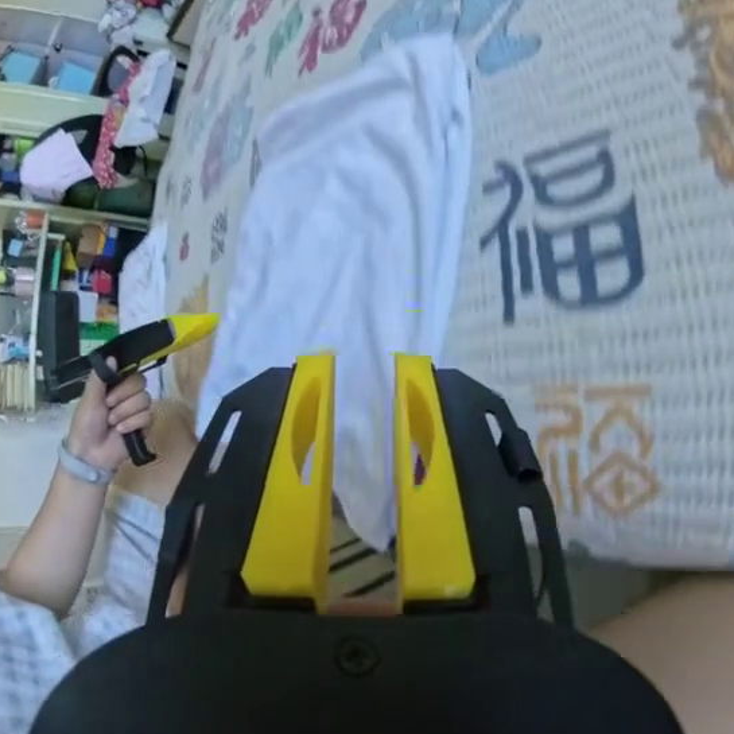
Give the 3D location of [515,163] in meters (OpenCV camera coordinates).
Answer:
(0.074, -0.102, 0.166)

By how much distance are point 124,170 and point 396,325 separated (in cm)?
163.8

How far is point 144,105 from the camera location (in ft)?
3.45

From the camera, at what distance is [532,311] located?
0.16 metres

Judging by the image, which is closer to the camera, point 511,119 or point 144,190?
point 511,119

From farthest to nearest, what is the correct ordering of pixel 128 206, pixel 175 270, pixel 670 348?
pixel 128 206 → pixel 175 270 → pixel 670 348

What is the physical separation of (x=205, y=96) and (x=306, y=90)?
46.6cm

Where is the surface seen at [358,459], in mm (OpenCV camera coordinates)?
(-5, 59, 238)

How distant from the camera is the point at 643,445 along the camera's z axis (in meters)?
0.12

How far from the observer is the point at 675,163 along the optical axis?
11.0cm

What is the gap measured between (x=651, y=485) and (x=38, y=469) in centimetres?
315.8

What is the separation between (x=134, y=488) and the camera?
45.3 centimetres

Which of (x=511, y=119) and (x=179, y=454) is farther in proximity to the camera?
(x=179, y=454)

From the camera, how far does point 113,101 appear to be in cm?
126.8

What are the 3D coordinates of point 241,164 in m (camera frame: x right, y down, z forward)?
(-0.154, -0.248, 0.412)

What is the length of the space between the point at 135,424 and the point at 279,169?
282 millimetres

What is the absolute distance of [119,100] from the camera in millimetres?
1243

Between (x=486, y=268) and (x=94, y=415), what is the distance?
1.221 feet

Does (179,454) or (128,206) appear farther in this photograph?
(128,206)

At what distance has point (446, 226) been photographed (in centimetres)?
18.9

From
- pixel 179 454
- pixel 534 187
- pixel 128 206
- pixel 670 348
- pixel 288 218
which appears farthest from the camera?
pixel 128 206

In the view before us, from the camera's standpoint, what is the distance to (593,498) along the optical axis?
0.470 ft

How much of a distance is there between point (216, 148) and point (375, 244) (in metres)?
0.44
